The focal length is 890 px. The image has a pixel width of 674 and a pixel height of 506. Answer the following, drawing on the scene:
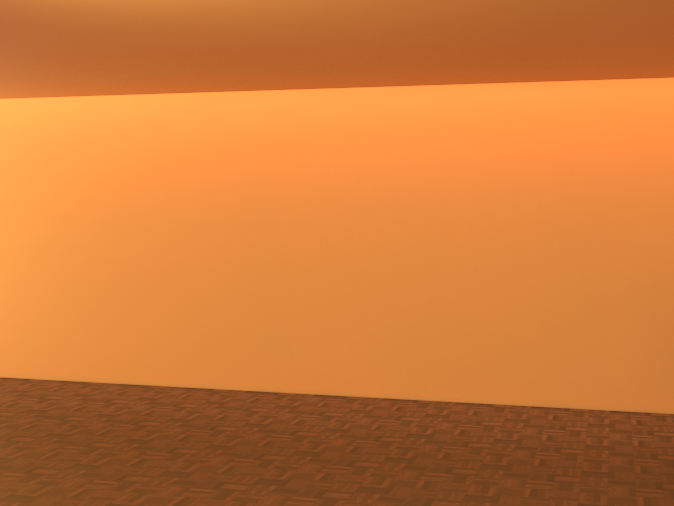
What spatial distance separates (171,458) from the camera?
393 cm

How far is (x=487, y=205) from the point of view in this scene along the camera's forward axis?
15.9 feet

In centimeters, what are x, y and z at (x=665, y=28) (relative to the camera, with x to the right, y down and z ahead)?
(114, -78, 301)

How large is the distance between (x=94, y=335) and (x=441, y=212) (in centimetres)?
232

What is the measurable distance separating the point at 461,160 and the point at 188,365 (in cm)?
206

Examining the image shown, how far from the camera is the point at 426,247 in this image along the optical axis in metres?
4.97

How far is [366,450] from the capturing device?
13.1ft

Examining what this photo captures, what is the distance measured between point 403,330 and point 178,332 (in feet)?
4.59

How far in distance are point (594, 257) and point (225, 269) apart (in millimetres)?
2147

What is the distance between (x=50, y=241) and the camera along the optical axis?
570 cm

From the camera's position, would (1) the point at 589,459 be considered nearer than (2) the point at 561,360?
Yes

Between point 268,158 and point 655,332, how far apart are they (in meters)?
2.38

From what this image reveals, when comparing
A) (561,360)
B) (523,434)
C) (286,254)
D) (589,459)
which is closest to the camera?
(589,459)

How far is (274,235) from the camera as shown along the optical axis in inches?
207

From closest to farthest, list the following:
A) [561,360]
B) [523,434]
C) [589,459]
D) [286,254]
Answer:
[589,459] → [523,434] → [561,360] → [286,254]

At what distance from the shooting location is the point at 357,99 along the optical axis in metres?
5.06

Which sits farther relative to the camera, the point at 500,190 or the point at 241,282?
the point at 241,282

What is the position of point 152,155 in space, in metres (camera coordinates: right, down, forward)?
(-1.11, -0.59, 5.46)

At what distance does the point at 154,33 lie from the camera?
3234mm

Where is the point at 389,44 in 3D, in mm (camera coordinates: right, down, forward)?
(200, -796, 3384)

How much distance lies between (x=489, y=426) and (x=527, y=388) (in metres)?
0.53

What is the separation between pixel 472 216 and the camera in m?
4.89

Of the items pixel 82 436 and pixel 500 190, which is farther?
pixel 500 190
